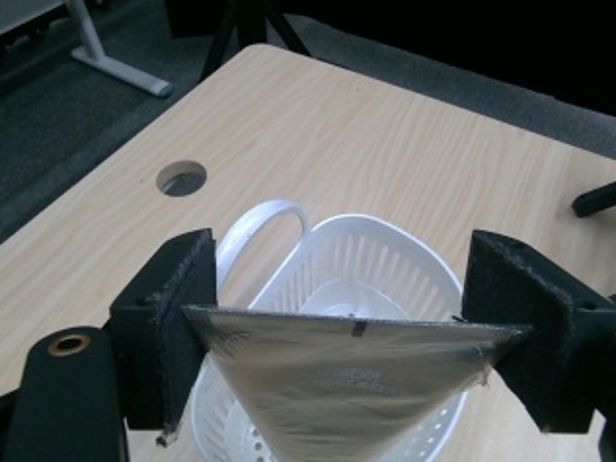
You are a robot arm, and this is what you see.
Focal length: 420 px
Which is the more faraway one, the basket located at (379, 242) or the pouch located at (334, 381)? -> The basket.
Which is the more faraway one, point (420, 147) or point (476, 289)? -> Point (420, 147).
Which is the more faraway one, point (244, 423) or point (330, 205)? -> Point (330, 205).
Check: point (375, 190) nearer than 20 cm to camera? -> No.
